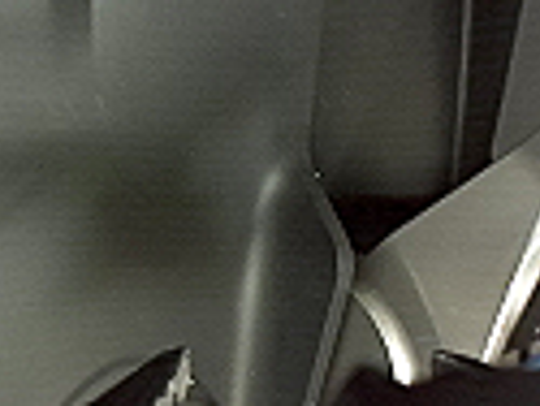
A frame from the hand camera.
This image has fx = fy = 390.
> Does the point at (x=244, y=382) fall at a range of less than 0.1 meters from the camera? True or false?
False
> distance from camera to the point at (x=507, y=105)?
0.329 meters
> For my depth test, please say which of the point at (x=114, y=295) and the point at (x=270, y=196) is the farther object.
The point at (x=270, y=196)
